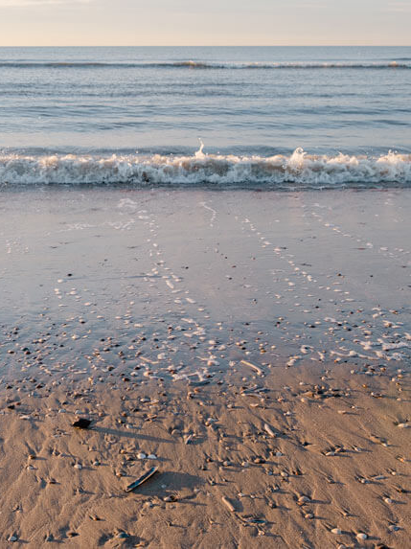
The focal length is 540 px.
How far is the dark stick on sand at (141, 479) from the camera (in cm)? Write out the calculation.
Endpoints: (125, 491), (157, 468)
Physical span ≈ 23.5 cm
Span in pixels = √((157 - 125)² + (491 - 468)²) = 39 px
Depth = focal length · physical span / span in pixels = 540 · 23.5 / 39 = 325.4 cm
